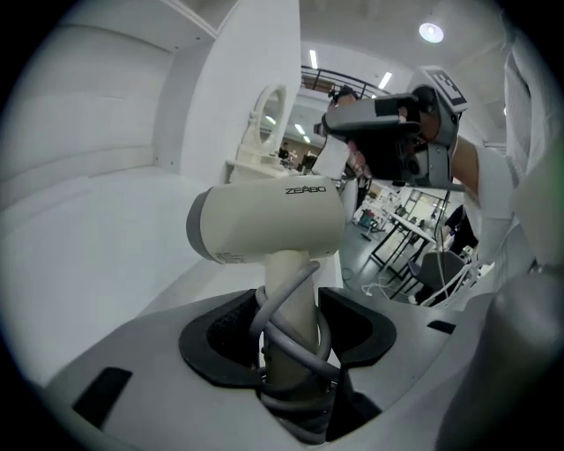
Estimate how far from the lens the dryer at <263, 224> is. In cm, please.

Around 7.9 centimeters.

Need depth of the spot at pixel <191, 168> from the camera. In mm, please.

Around 645 millimeters.

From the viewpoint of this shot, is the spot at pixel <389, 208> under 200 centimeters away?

No.

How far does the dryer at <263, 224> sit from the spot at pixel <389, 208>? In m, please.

Around 4.437 meters.

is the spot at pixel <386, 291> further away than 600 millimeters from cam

Yes.

